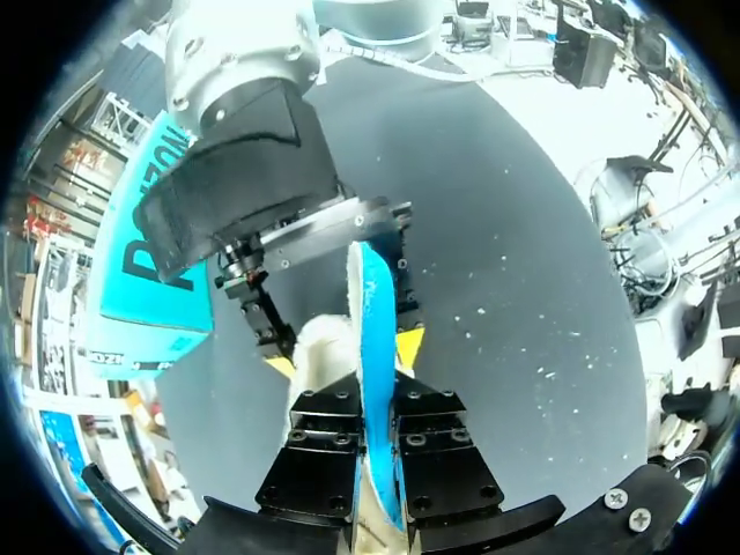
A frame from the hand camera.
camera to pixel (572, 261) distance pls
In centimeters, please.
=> It's roughly 15.0 cm from the lens.
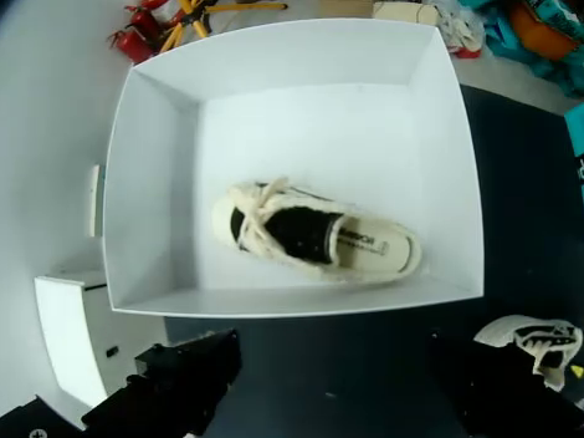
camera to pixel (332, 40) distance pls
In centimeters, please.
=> It's roughly 25.7 cm from the lens.
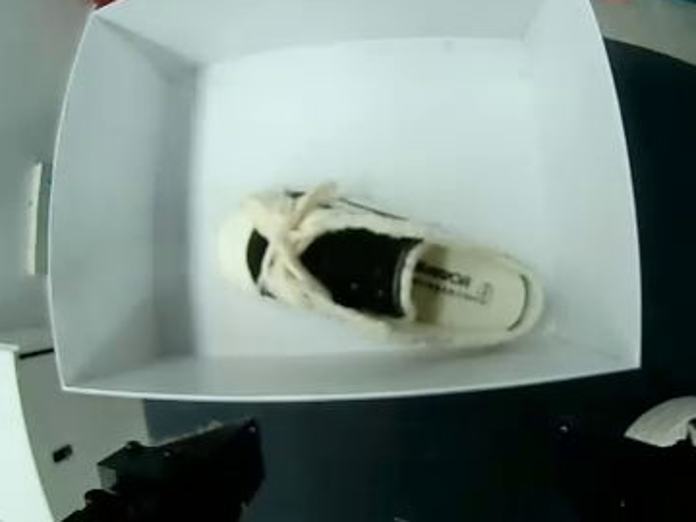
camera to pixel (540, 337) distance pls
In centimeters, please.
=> It's roughly 30.9 cm from the lens.
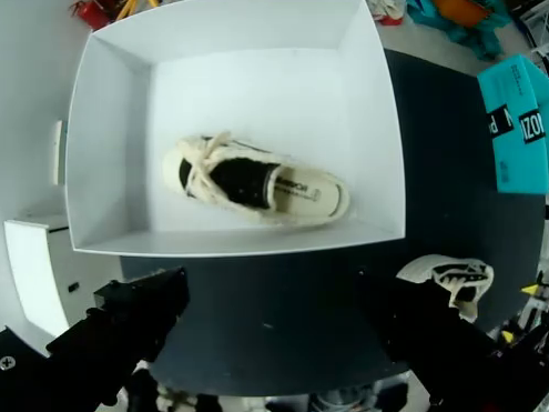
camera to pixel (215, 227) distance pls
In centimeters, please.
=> It's roughly 34.6 cm from the lens.
